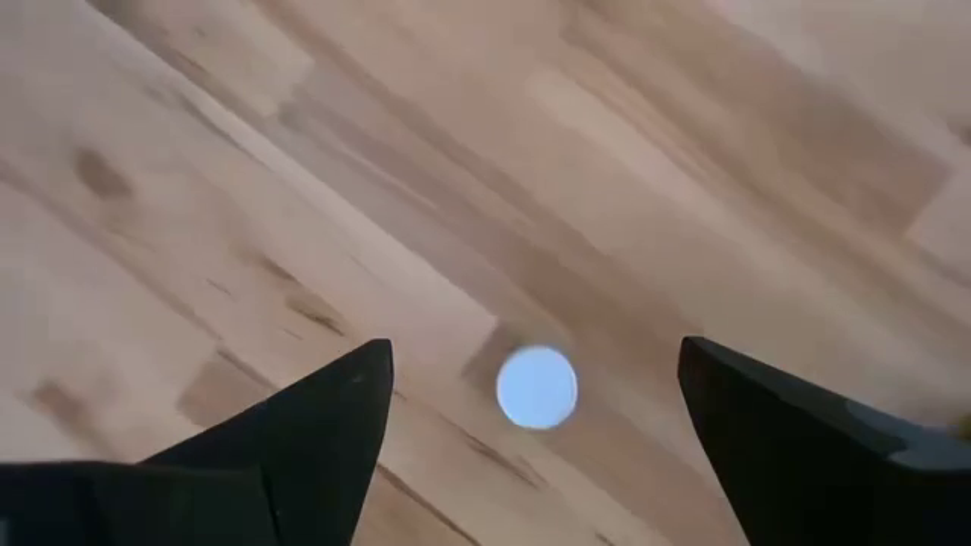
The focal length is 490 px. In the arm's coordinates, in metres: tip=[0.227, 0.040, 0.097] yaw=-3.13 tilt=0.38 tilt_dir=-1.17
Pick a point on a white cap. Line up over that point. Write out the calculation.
White cap: at (534, 385)
Spot straight below the gripper: (557, 312)
Gap right in the picture ≈ -0.005 m
Gap up in the picture ≈ -0.019 m
Picture right, in the arm's axes = (cos(yaw), sin(yaw)) = (cos(-3.13), sin(-3.13)) = (-1.000, -0.012)
Picture up, in the arm's axes = (-sin(yaw), cos(yaw)) = (0.012, -1.000)
Move = gap right * picture right + gap up * picture up = -0.005 * (-1.000, -0.012) + (-0.019) * (0.012, -1.000) = (0.005, 0.019) m
New position = tip + move = (0.227, 0.040) + (0.005, 0.019) = (0.232, 0.059) m
Length of the move = sqrt(0.005^2 + 0.019^2) = 0.01965 m
Lined up before the move (within 0.02 m)? 0.01965 < 0.02, so yes
